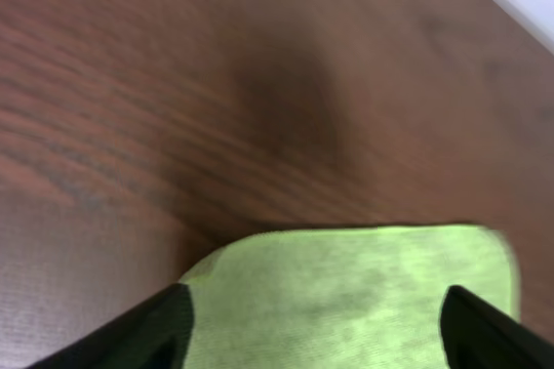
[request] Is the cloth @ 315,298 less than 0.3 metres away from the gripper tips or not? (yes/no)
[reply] Yes.
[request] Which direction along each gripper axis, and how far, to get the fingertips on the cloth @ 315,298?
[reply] 0.001 metres to the right, 0.100 metres down, 0.102 metres forward.
